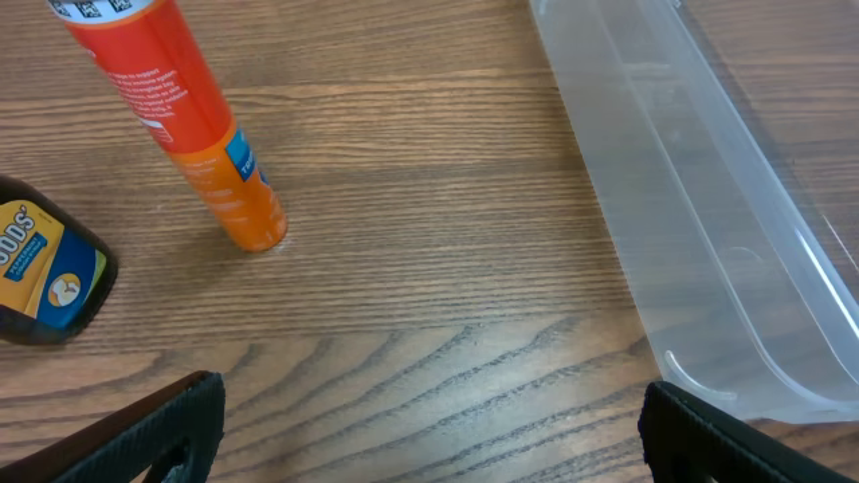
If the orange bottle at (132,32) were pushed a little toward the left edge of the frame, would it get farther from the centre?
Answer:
Yes.
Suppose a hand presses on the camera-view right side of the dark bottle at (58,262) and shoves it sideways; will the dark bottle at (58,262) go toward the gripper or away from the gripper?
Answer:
Away from the gripper.
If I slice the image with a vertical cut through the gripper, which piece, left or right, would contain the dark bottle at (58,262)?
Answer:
Left.
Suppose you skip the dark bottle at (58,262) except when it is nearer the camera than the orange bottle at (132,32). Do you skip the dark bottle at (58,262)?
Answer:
Yes.
